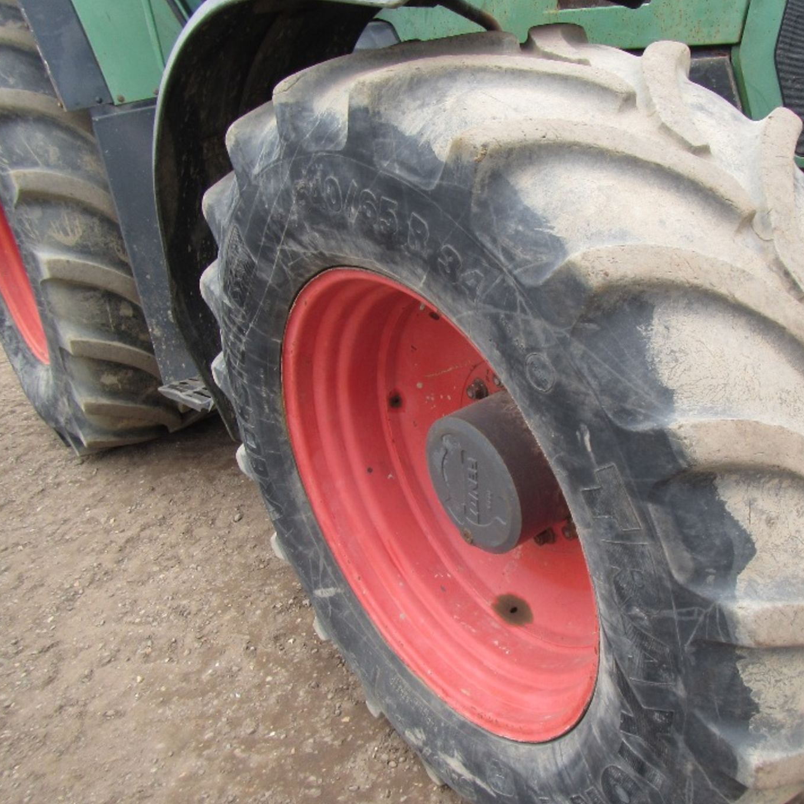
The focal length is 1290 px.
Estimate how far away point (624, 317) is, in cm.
161.2
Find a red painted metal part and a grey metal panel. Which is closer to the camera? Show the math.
Red painted metal part: at (407, 529), depth ≈ 242.5 cm
Grey metal panel: at (142, 225), depth ≈ 283.5 cm
Compare the depths: 242.5 < 283.5
Closer: red painted metal part
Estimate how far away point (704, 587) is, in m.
1.632
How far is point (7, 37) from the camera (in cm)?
300.1
